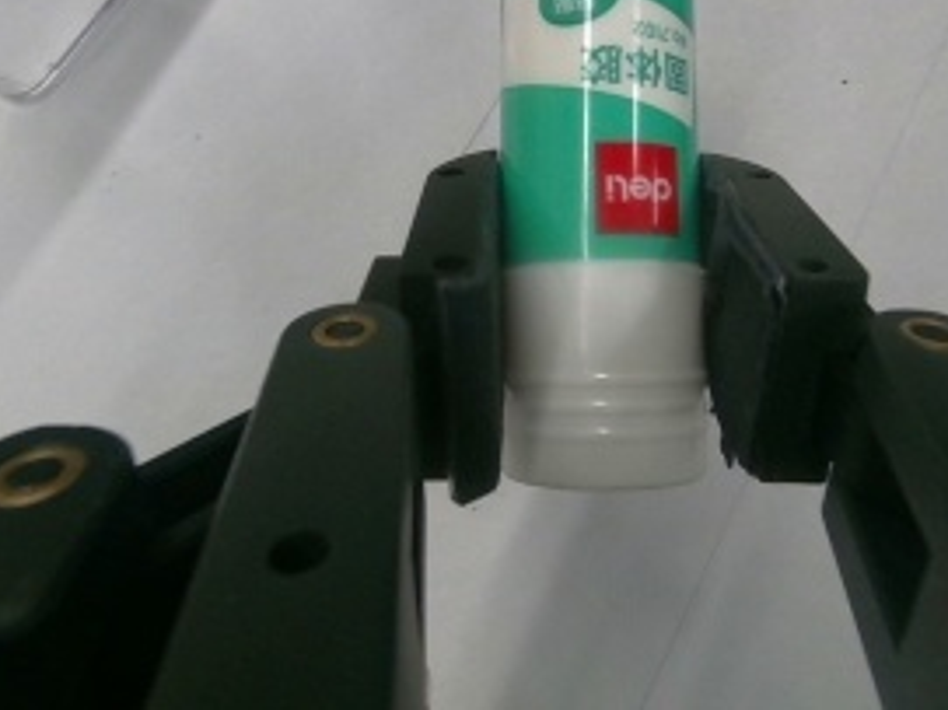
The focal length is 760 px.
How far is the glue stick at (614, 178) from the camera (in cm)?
8.4
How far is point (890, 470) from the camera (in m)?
0.069
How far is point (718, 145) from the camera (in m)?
0.184
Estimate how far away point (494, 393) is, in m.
0.075
